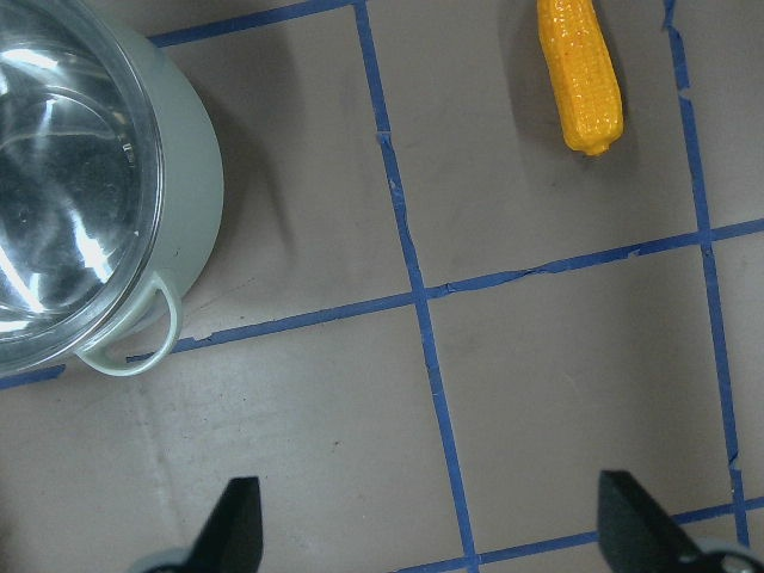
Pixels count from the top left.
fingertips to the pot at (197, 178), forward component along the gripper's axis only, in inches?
7.5 in
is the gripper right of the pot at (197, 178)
yep
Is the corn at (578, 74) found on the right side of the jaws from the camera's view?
yep
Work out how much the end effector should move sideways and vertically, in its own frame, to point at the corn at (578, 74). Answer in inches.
4.9 in right, then 7.4 in up
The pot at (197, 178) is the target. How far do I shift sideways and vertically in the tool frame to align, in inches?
5.0 in left, then 4.3 in up
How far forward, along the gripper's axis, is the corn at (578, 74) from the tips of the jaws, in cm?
25.1 cm
